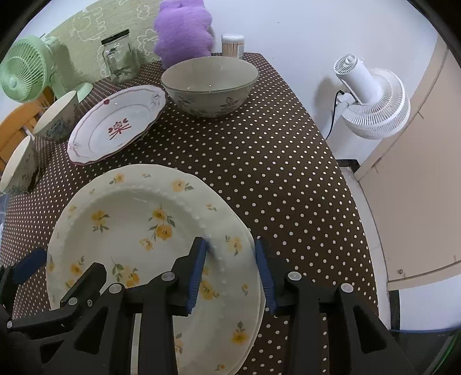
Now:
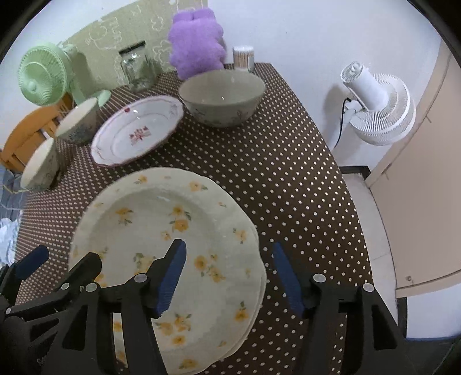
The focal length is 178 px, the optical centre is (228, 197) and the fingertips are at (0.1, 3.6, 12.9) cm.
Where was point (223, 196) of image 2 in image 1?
[211, 196]
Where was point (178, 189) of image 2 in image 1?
[159, 189]
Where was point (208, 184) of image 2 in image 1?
[193, 182]
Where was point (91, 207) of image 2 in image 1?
[65, 211]
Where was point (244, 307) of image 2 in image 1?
[243, 328]
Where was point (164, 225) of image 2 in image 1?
[144, 232]
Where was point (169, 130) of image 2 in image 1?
[150, 122]
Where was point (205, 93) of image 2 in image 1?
[190, 79]
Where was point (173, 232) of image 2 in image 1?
[155, 239]
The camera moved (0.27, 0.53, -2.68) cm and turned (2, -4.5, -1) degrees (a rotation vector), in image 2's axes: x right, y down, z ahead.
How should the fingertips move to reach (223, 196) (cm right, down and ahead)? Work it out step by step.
Same point in image 1: (211, 196)
Lens distortion: small
With the camera's turn undone = (211, 196) rotated by (-2, 4.5, 1) degrees = (225, 202)
Shift in y = 202 - 196 = 6 px, too small to triangulate
Depth ≈ 16.1 cm
Right of the camera = (x - centre x) * depth / focal length = (223 - 228) * 16.1 / 178 = -0.5 cm
Down from the camera = (y - centre y) * depth / focal length = (196 - 197) * 16.1 / 178 = -0.1 cm
From the fingertips = (right, down, depth) - fingertips = (-0.5, -0.1, 16.1) - (0.1, 3.6, 12.9) = (-0.6, -3.7, 3.2) cm
Between the fingers? no
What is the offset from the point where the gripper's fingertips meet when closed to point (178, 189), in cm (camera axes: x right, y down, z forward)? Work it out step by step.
Same point in image 1: (159, 189)
Lens distortion: small
With the camera's turn undone = (159, 189) rotated by (-2, 4.5, 1) degrees = (175, 194)
Shift in y = 194 - 189 = 5 px, too small to triangulate
Depth ≈ 16.7 cm
Right of the camera = (x - centre x) * depth / focal length = (178 - 228) * 16.7 / 178 = -4.7 cm
Down from the camera = (y - centre y) * depth / focal length = (189 - 197) * 16.7 / 178 = -0.8 cm
From the fingertips = (right, down, depth) - fingertips = (-4.7, -0.8, 16.7) - (0.1, 3.6, 12.9) = (-4.8, -4.4, 3.8) cm
Between the fingers? no
